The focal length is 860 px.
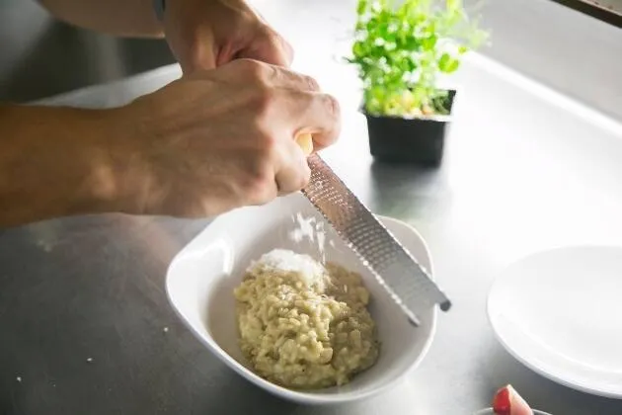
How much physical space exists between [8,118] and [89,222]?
295 millimetres

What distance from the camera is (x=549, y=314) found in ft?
2.47

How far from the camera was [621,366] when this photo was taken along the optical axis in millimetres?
707

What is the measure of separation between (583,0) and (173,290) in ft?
1.95

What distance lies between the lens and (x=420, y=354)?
2.12 ft

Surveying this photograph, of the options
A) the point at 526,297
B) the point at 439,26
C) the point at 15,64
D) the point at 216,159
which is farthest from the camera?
the point at 15,64

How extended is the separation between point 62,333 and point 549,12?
2.30 feet

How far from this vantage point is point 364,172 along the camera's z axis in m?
0.96

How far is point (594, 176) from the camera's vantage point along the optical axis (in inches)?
37.3

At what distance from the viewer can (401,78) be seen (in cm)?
89

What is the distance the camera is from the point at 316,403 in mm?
642

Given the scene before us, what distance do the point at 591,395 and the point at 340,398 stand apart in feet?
0.69

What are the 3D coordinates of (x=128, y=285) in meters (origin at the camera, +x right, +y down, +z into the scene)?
(-0.18, 0.07, 0.83)

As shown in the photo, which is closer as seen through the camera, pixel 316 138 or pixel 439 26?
pixel 316 138

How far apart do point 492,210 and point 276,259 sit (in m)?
0.26

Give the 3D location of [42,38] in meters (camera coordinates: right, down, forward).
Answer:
(-0.44, -0.28, 1.41)

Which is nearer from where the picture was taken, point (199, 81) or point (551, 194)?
point (199, 81)

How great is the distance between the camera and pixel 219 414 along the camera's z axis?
2.28 ft

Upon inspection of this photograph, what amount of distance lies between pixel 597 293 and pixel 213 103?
1.27 feet

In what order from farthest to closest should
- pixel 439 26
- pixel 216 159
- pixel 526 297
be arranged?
pixel 439 26 > pixel 526 297 > pixel 216 159

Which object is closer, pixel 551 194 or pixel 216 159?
pixel 216 159

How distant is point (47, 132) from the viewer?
62 cm

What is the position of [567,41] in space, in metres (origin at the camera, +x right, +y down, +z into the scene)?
(0.32, -0.20, 1.06)
